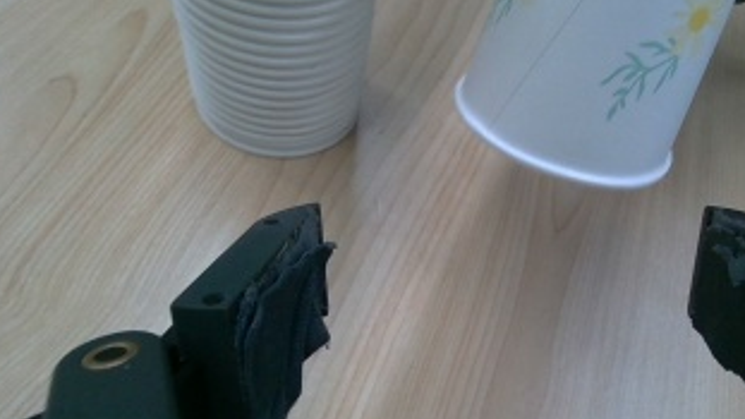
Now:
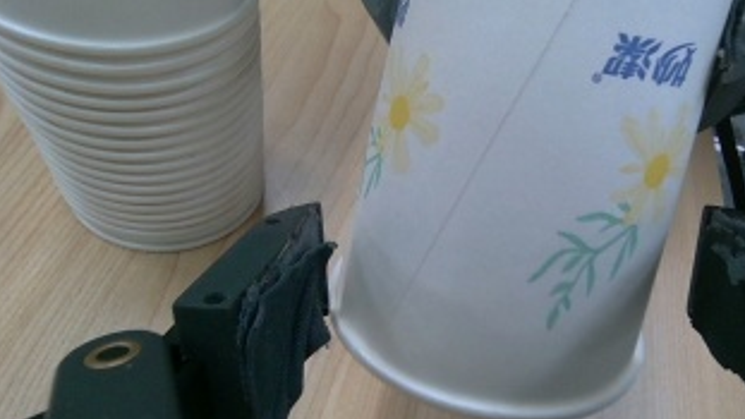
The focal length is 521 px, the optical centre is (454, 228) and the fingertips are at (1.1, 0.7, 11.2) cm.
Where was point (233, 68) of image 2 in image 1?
out of view
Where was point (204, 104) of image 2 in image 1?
[329, 20]
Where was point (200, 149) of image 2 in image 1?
[317, 62]
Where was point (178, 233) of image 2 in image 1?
[286, 140]
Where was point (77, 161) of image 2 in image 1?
[216, 59]
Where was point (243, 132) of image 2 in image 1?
[353, 54]
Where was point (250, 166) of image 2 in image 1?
[353, 87]
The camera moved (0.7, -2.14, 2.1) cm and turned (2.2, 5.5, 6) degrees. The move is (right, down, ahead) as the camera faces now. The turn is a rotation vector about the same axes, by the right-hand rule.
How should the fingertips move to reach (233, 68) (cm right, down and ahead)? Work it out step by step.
Same point in image 1: out of view, so can't triangulate
Estimated depth ≈ 14.9 cm
Right of the camera = (x - centre x) × depth / focal length = (233 - 454) × 14.9 / 521 = -6.3 cm
Down from the camera = (y - centre y) × depth / focal length = (68 - 228) × 14.9 / 521 = -4.6 cm
From the fingertips = (right, down, depth) - fingertips = (-6.3, -4.6, 14.9) - (1.1, 0.7, 11.2) = (-7.4, -5.3, 3.7) cm
Would closing now pinch that exact spot? no
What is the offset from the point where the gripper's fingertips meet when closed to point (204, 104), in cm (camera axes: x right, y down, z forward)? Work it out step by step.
Same point in image 1: (329, 20)
Lens distortion: small
With the camera's turn undone = (329, 20) rotated by (-2.2, -5.5, -6) degrees = (256, 54)
Parallax in x = 256 - 204 = 52 px
Pixels from centre = 256 - 454 = -198 px
Depth = (focal length × move right - pixels from centre × move ahead) / parallax = (521 × 0.7 - (-198) × 2.1) / 52 = (364.7 - (-415.8)) / 52 = 780.5 / 52 = 15.0 cm
Right of the camera = (x - centre x) × depth / focal length = (204 - 454) × 15.0 / 521 = -7.2 cm
Down from the camera = (y - centre y) × depth / focal length = (104 - 228) × 15.0 / 521 = -3.6 cm
From the fingertips = (right, down, depth) - fingertips = (-7.2, -3.6, 15.0) - (1.1, 0.7, 11.2) = (-8.3, -4.3, 3.8) cm
Would closing now pinch that exact spot? no
